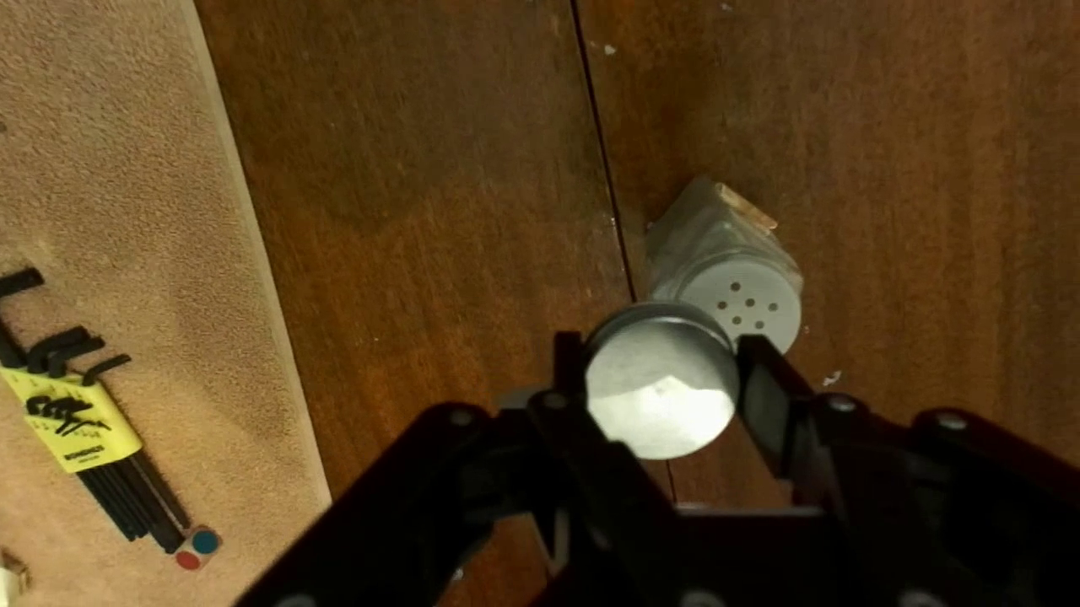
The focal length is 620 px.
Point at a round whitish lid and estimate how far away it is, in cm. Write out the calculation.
Location: (740, 289)
Edges: (705, 267), (795, 336)
Size in pixels = √((795 - 705)² + (336 - 267)²) = 113 px
Actual size ≈ 3.8 cm
Distance from the camera = focal length · actual size / size in pixels = 620 · 3.8 / 113 = 20.8 cm
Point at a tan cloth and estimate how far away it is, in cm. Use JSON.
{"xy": [125, 205], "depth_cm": 32.2}
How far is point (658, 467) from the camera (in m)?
0.35
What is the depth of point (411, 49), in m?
0.28
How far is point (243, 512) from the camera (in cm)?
39.6
